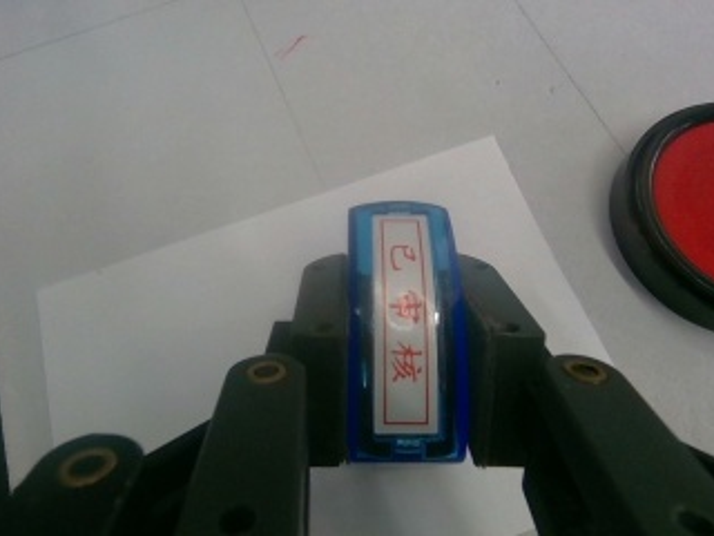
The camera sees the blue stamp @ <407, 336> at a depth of 83 millimetres.
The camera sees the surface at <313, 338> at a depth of 74 millimetres.
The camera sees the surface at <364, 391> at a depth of 83 millimetres.
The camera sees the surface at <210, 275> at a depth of 144 millimetres.
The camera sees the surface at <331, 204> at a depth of 151 millimetres.
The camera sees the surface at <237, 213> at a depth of 151 millimetres.
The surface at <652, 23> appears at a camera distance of 171 millimetres.
